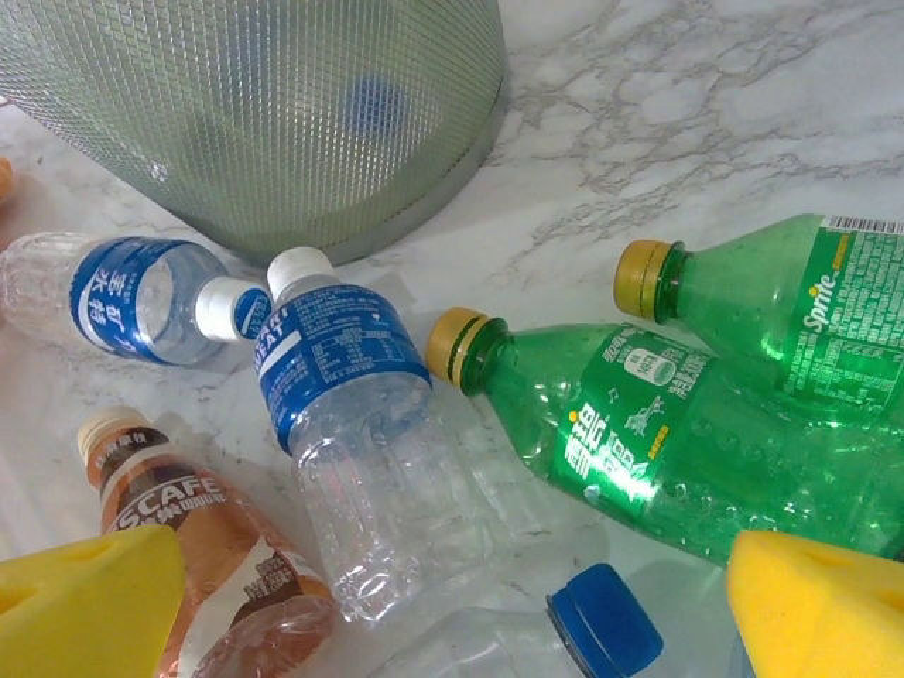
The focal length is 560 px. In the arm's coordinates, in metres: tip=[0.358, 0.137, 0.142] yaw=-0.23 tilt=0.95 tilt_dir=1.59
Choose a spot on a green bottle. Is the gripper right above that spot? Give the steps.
Green bottle: pixel (632, 420)
Spot straight below the gripper: (552, 590)
Error right in the image ~ 0.031 m
Error up in the image ~ 0.043 m
Image right, in the arm's axes = (cos(yaw), sin(yaw)) = (cos(-0.23), sin(-0.23)) = (0.974, -0.228)
Image up, in the arm's axes = (-sin(yaw), cos(yaw)) = (0.228, 0.974)
Move = error right * image right + error up * image up = 0.031 * (0.974, -0.228) + 0.043 * (0.228, 0.974) = (0.040, 0.035) m
New position = tip + move = (0.358, 0.137) + (0.040, 0.035) = (0.398, 0.172) m
Distance to move = sqrt(0.040**2 + 0.035**2) = 0.053 m
Lined up (within 0.02 m)? 0.053 >= 0.02, so no
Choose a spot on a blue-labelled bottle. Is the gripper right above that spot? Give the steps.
Blue-labelled bottle: pixel (393, 509)
Spot straight below the gripper: (552, 590)
Error right in the image ~ -0.045 m
Error up in the image ~ 0.023 m
Image right, in the arm's axes = (cos(yaw), sin(yaw)) = (cos(-0.23), sin(-0.23)) = (0.974, -0.228)
Image up, in the arm's axes = (-sin(yaw), cos(yaw)) = (0.228, 0.974)
Move = error right * image right + error up * image up = -0.045 * (0.974, -0.228) + 0.023 * (0.228, 0.974) = (-0.039, 0.033) m
New position = tip + move = (0.358, 0.137) + (-0.039, 0.033) = (0.319, 0.170) m
Distance to move = sqrt((-0.039)**2 + 0.033**2) = 0.051 m
Lined up (within 0.02 m)? 0.051 >= 0.02, so no
